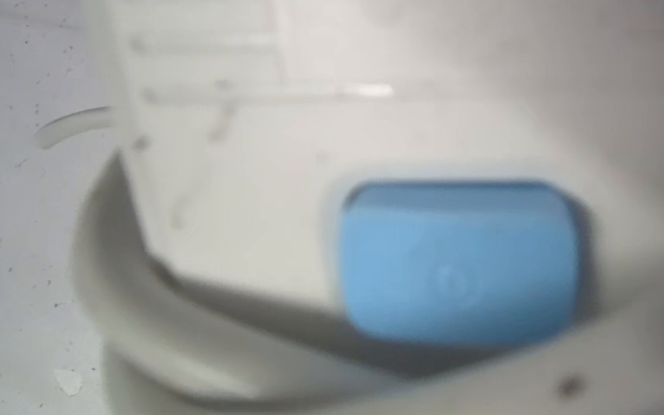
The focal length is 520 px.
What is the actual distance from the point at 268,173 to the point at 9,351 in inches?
13.70

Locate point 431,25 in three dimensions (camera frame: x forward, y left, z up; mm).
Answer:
(43, -8, 14)

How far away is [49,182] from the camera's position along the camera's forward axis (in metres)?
0.363

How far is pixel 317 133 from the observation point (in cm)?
4.8

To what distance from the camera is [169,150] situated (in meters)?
0.053

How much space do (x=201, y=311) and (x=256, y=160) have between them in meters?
0.016

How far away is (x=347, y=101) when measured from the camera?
0.153 ft

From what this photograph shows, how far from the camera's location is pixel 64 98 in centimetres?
37.1

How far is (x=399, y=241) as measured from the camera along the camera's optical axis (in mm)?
48

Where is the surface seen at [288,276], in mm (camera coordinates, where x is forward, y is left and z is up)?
(54, 3, -6)

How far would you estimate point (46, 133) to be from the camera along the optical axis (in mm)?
369

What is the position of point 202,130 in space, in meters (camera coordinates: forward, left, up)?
(0.051, 0.011, 0.007)

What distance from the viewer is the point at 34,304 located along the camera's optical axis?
1.150 feet

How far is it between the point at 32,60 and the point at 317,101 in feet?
1.266

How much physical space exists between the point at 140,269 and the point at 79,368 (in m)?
0.308

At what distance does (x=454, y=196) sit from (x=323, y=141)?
0.013 m

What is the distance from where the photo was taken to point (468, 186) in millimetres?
46

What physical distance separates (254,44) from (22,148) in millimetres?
367
